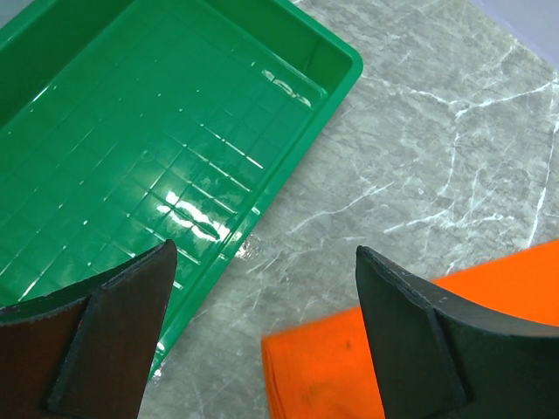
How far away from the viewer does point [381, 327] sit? 4.4 inches
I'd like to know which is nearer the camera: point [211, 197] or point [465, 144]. point [211, 197]
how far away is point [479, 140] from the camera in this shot 16.0 inches
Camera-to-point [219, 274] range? 10.2 inches
